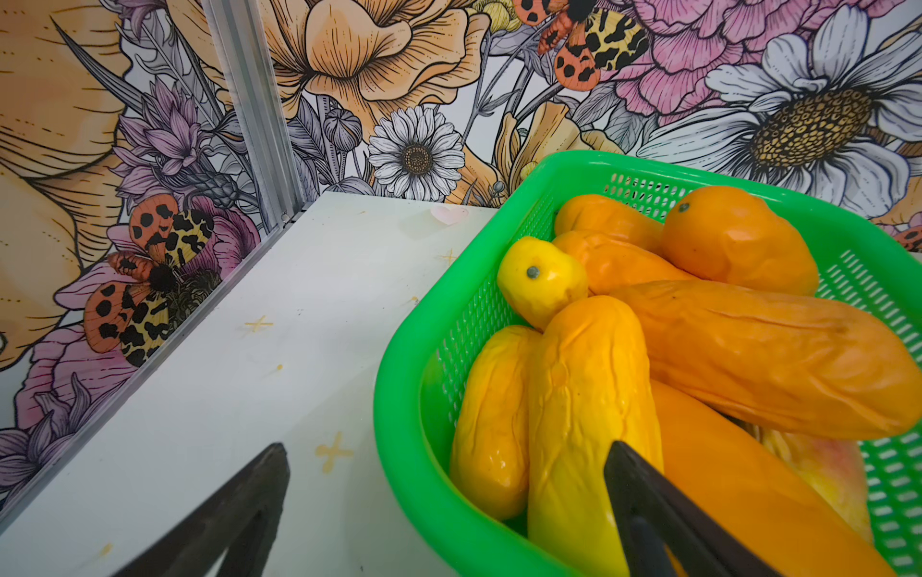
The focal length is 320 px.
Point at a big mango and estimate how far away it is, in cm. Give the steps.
Location: (590, 401)
Endpoints: (529, 435), (659, 436)
Size in the image = √((659 − 529)² + (436 − 435)²) = 130 px
True size ≈ 5.3 cm
Distance = focal length × true size / size in the image = 320 × 5.3 / 130 = 13.0 cm
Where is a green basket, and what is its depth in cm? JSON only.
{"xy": [418, 475], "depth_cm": 10.4}
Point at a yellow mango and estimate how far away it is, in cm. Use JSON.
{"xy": [488, 470], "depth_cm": 14.7}
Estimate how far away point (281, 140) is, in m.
0.40
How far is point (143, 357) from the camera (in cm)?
28.6
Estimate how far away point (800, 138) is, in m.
0.36
